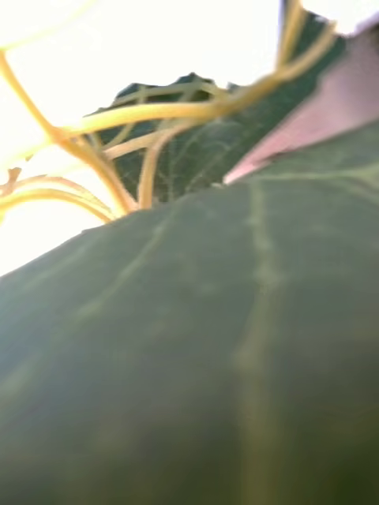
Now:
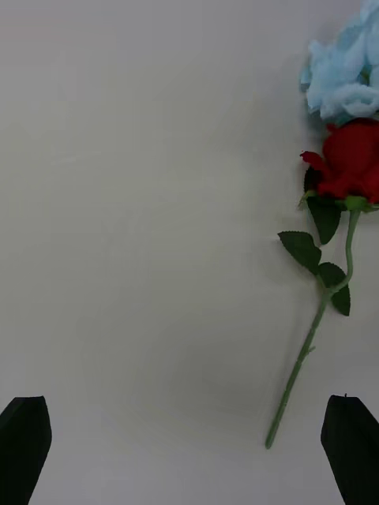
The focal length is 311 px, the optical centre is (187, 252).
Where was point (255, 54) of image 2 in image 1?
out of view
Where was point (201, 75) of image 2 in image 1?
out of view
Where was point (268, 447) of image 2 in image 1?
out of view
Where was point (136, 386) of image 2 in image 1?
out of view
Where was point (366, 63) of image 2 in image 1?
out of view
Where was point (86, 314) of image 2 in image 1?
out of view
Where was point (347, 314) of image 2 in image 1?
out of view
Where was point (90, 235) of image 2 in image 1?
out of view
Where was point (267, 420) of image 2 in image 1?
out of view
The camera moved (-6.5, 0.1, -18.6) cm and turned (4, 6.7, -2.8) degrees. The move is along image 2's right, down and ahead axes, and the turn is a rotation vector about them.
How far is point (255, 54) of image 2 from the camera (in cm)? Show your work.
In image 1: out of view, so can't triangulate
Estimated depth ≈ 25.5 cm
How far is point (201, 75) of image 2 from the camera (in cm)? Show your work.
In image 1: out of view, so can't triangulate
Estimated depth ≈ 25.3 cm
